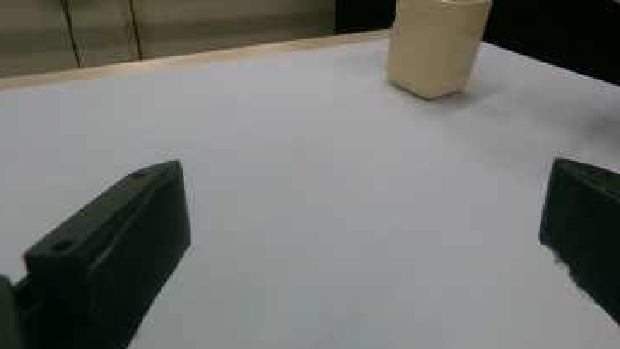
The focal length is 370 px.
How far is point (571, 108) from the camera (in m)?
0.449
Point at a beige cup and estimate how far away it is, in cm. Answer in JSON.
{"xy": [438, 29], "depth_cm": 38.4}
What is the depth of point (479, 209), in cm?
27.3
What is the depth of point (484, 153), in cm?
34.3
